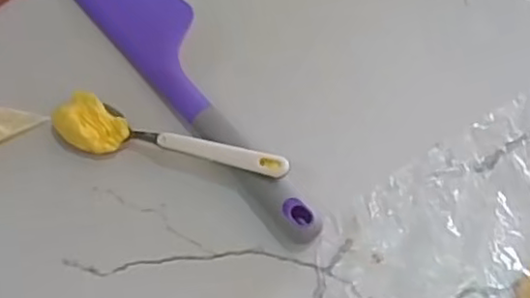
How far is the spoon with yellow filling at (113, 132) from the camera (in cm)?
52.7
